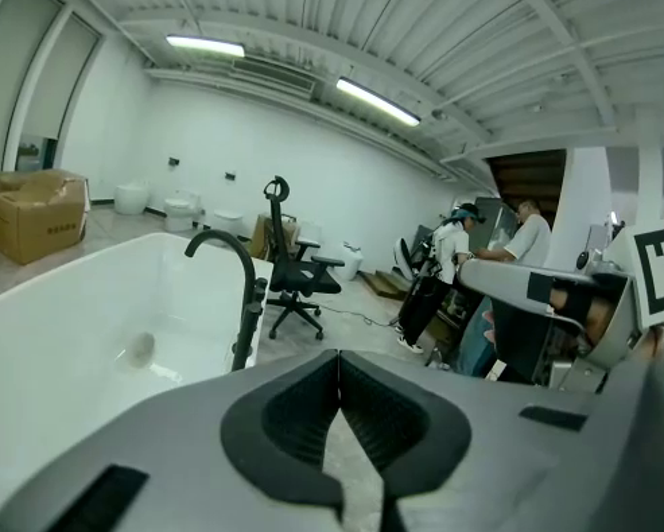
Query: I need the actual distance from the point at (314, 298) to the point at (422, 342), not the on-screen one. A rough figure will do. Tell me briefly.
Result: 1.3 m or so.
Query: Has the point at (494, 134) got more than 1 m of space between it and the camera? (Y/N)
Result: Y
Query: What's the range from the camera to the point at (443, 354)? A rough figure will do. Tell me briefly.
Result: Estimated at 1.6 m.
Query: In this image, is the point at (314, 213) over 6.2 m away from the camera? (Y/N)
Result: N
Query: Compute the depth of the point at (314, 298) in camera coordinates. A rough figure will do. Tell me briefly.
Result: Roughly 2.4 m from the viewpoint.
Query: Taking the point at (218, 283) as the reference, how far behind it is the point at (427, 212) in depth? A rough figure will do. Tell me briefly.
Result: Depth difference is 2.9 m.
